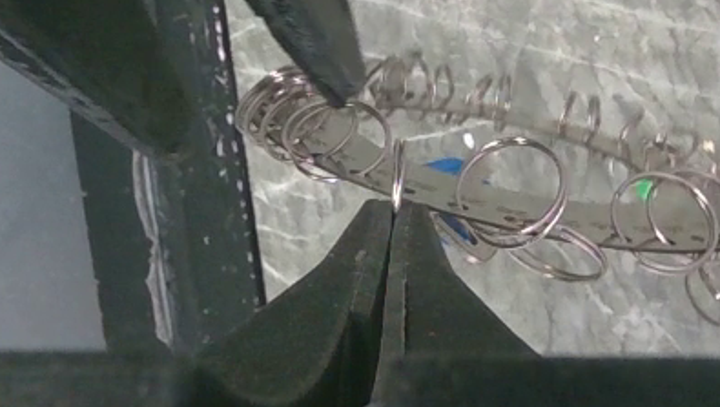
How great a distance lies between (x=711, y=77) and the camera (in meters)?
0.35

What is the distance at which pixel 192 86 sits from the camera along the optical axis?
0.47 metres

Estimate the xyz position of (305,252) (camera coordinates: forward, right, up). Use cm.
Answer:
(45.3, -3.0, -2.7)

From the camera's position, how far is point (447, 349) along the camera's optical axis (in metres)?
0.08

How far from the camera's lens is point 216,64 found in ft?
1.50

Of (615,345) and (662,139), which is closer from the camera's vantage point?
(662,139)

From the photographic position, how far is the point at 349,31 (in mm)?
132

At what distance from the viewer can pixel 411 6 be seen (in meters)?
0.40

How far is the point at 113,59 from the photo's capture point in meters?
0.14

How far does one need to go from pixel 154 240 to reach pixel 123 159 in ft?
0.17

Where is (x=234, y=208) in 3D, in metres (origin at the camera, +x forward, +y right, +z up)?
(0.467, -0.072, -0.002)

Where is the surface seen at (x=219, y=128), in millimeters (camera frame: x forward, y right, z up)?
(464, -80, 44)

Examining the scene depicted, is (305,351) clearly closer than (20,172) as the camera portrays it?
Yes

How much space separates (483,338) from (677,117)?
1.015 feet

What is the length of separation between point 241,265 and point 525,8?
0.22 meters

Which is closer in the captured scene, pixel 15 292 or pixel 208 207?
pixel 208 207

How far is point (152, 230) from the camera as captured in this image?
49.0 centimetres

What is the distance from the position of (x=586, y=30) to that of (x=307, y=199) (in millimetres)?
178

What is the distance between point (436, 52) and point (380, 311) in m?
0.32

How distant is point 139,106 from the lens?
13.9cm

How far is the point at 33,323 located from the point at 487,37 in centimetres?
35.5

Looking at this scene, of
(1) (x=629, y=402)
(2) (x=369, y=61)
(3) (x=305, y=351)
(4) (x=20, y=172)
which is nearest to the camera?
(1) (x=629, y=402)

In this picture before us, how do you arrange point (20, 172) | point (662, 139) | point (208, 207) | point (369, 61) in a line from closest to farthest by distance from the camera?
point (662, 139)
point (369, 61)
point (208, 207)
point (20, 172)
